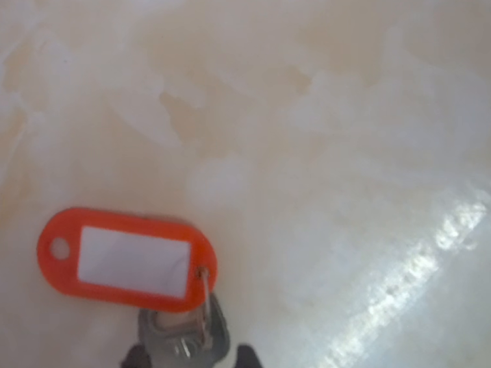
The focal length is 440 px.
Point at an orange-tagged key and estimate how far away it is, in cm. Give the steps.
Pixel: (116, 257)
Opposite edges: (37, 247), (216, 272)
Apparent size = √((216 - 37)² + (272 - 247)²) = 181 px
Physical size ≈ 4.9 cm
Distance = focal length × physical size / apparent size = 440 × 4.9 / 181 = 11.9 cm
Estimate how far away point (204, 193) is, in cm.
11.9
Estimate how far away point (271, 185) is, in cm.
11.9
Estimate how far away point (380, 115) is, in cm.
11.8
